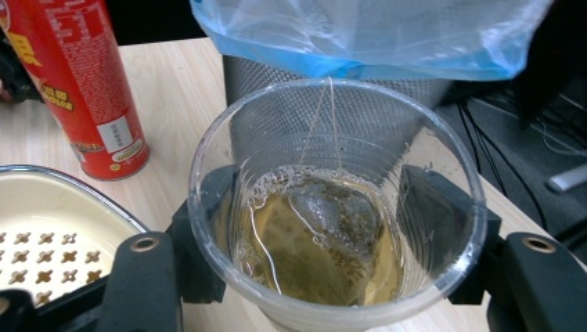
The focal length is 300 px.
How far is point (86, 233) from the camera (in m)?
0.16
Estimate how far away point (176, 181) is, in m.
0.32
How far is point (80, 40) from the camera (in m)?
0.21
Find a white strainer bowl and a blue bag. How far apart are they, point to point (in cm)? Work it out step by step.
White strainer bowl: at (47, 228), depth ≈ 16.4 cm
Blue bag: at (360, 32), depth ≈ 14.9 cm
Offset in the image plane ≈ 19.6 cm
Depth offset = 16.4 − 14.9 = 1.5 cm
Straight-line distance = √(offset in the image plane² + depth offset²) = √(19.6² + 1.5²) = 19.7 cm
